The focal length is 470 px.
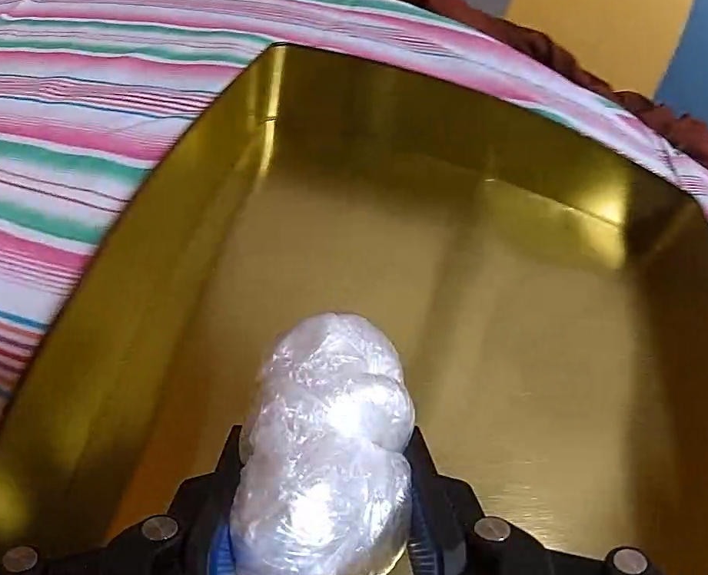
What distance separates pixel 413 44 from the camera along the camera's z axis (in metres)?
0.374

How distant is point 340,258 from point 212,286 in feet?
0.192

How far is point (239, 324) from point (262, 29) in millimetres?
283

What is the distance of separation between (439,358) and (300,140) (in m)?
0.149

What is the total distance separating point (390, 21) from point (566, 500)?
0.415 meters

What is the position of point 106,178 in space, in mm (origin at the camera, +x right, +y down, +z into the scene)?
(-123, -57, 211)

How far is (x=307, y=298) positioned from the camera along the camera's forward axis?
196mm

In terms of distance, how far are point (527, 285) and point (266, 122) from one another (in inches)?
6.70

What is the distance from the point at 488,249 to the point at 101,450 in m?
0.199

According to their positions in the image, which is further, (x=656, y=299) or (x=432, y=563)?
(x=656, y=299)

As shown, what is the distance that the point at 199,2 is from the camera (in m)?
0.366

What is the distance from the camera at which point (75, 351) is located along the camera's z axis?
11.8 cm

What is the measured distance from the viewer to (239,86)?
0.206m

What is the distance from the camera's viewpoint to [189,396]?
6.29 inches

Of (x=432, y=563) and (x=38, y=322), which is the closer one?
(x=432, y=563)

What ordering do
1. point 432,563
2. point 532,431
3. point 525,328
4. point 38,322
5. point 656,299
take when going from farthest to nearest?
point 656,299 > point 525,328 > point 532,431 > point 38,322 > point 432,563

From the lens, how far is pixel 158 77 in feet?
0.906

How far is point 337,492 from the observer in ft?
0.256

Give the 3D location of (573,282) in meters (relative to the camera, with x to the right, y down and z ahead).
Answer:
(0.119, -0.004, 0.237)

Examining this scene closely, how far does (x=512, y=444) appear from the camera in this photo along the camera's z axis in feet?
0.569

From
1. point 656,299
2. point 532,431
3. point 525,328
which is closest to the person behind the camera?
point 532,431

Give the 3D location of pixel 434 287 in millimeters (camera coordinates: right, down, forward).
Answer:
(37, 0, 213)
